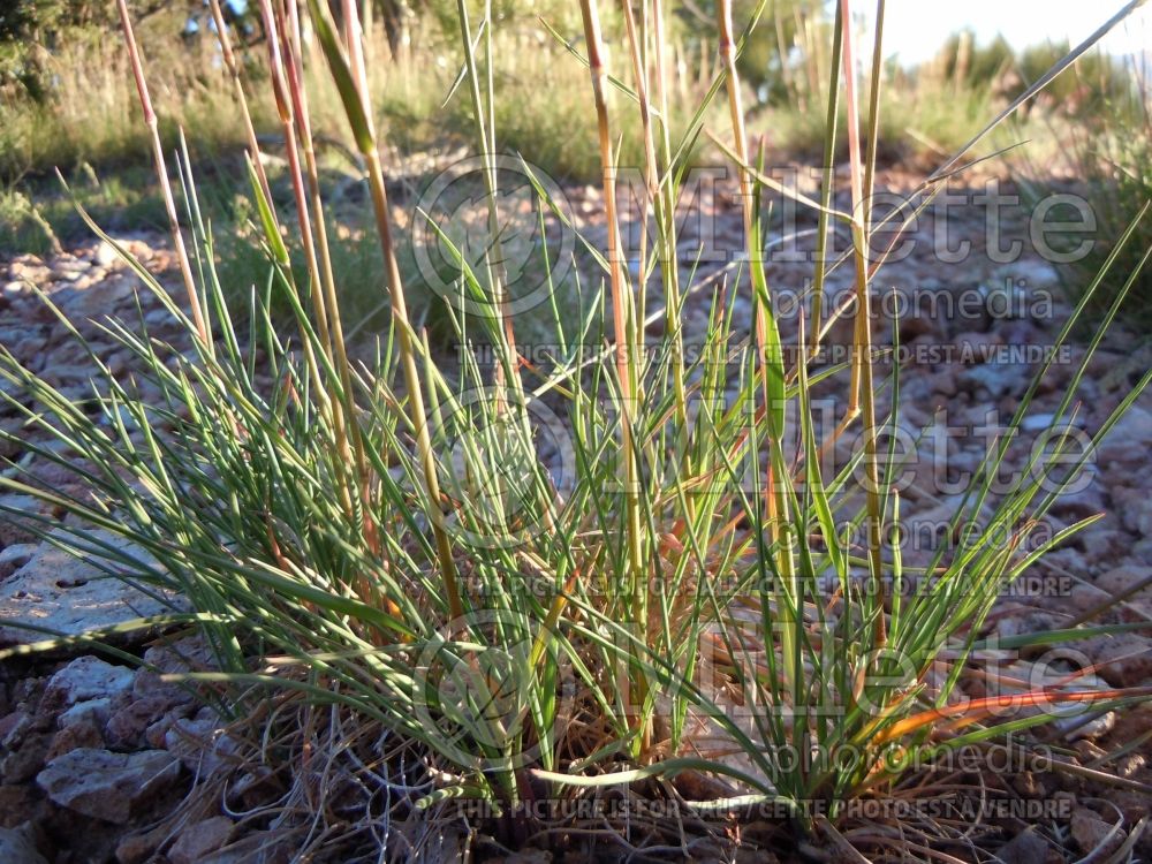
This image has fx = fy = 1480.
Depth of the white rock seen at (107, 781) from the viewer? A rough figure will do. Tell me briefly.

Around 17 in.

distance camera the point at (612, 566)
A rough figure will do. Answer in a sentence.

It's roughly 17 in from the lens.

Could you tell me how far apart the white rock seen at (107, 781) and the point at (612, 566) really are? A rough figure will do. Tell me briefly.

Looks like 7 in.

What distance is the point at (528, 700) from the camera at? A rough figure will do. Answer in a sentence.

It's about 15 in away.

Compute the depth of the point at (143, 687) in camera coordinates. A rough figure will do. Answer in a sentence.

It's roughly 19 in from the lens.

